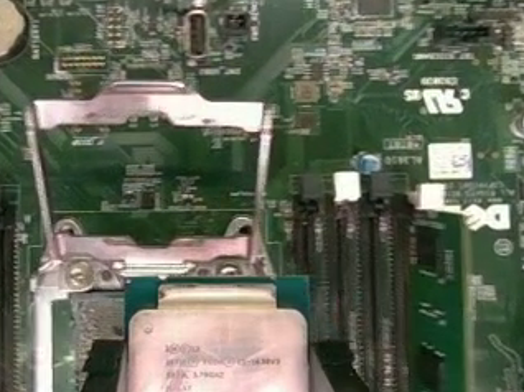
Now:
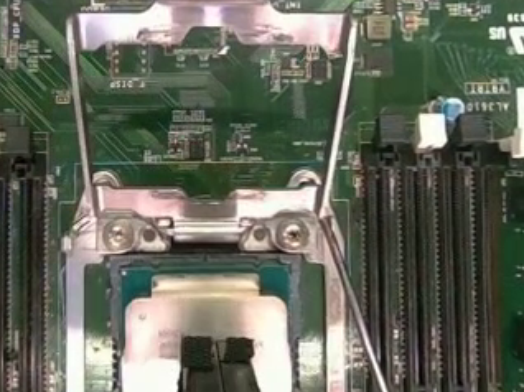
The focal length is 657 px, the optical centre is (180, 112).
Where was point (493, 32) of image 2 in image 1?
[409, 94]
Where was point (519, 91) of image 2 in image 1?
[431, 147]
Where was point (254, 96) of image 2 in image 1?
[198, 152]
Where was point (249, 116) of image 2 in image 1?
[193, 169]
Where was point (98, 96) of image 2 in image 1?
[61, 153]
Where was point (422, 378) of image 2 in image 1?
out of view
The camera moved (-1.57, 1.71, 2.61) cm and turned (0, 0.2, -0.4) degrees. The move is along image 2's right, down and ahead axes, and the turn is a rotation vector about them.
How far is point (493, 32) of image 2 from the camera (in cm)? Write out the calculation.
Match in image 1: (409, 94)
Lens distortion: small
With the camera's turn undone = (409, 94) rotated by (0, -0.2, 0.4) degrees = (407, 96)
Parallax in x = 407 − 493 = -86 px
Pixels from centre = 407 − 180 = 227 px
Depth = (focal length × move right − pixels from centre × move ahead) / parallax = (657 × (-1.57) − 227 × 2.61) / (-86) = (-1031.49 − 592.47) / (-86) = -1623.96 / (-86) = 18.9 cm
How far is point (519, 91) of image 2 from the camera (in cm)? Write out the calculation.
Match in image 1: (431, 147)
Lens distortion: small
With the camera's turn undone = (431, 147) rotated by (0, -0.2, 0.4) degrees = (428, 149)
Parallax in x = 428 − 519 = -91 px
Pixels from centre = 428 − 180 = 248 px
Depth = (focal length × move right − pixels from centre × move ahead) / parallax = (657 × (-1.57) − 248 × 2.61) / (-91) = (-1031.49 − 647.28) / (-91) = -1678.77 / (-91) = 18.4 cm
